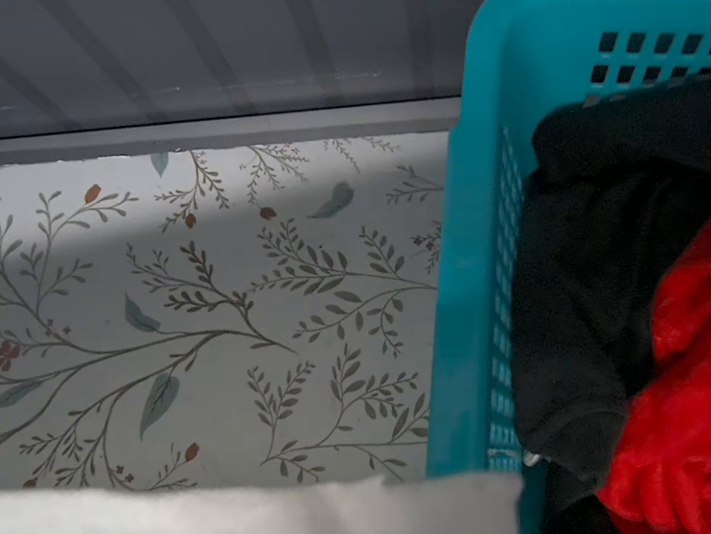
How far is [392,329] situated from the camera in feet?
0.871

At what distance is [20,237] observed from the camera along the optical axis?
0.327 metres

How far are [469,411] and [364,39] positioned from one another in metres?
0.208

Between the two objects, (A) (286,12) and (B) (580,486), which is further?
(A) (286,12)

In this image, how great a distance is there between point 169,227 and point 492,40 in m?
0.204

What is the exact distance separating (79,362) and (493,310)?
0.234m

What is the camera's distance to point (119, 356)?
0.960ft

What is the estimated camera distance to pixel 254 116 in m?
0.341

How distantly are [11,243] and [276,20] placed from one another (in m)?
0.191

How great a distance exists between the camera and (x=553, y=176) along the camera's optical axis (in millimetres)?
220

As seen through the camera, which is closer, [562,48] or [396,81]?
[562,48]

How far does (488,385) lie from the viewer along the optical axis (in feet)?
0.487

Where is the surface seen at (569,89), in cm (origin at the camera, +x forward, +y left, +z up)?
(20.8, -9.0, 6.9)

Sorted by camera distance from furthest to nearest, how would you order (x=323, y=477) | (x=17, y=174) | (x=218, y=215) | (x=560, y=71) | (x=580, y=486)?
(x=17, y=174) > (x=218, y=215) > (x=323, y=477) > (x=560, y=71) > (x=580, y=486)

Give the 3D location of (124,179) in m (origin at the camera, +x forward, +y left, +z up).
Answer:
(0.325, 0.128, 0.045)

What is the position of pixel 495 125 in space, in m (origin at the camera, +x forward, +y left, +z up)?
(0.173, -0.049, 0.045)

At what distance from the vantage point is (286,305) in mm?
282

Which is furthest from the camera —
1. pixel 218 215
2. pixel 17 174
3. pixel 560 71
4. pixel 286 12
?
pixel 17 174

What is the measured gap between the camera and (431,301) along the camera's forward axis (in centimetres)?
26.5

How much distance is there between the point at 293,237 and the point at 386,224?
0.051 m

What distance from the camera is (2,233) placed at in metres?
0.330

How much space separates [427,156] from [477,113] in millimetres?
114

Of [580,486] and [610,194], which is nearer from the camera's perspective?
[580,486]
